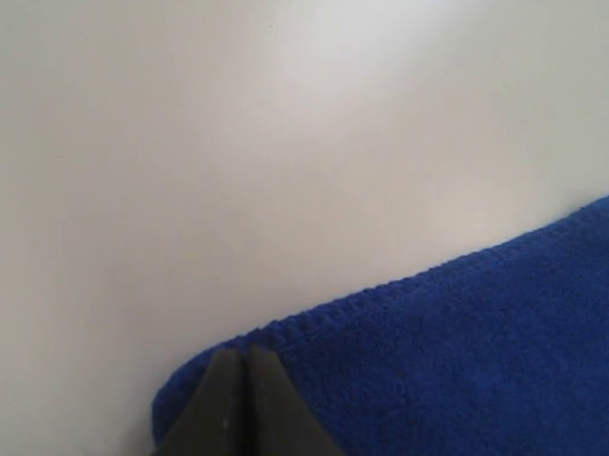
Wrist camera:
Q1. What's the sideways correction so the jaws line up with the blue towel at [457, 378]? (in inches) Digits only. Use signs: + is right.
A1. 2.0

Q2. What advance is still needed to bring the fingertips level with the blue towel? (in inches) Digits only.
A2. 0.7

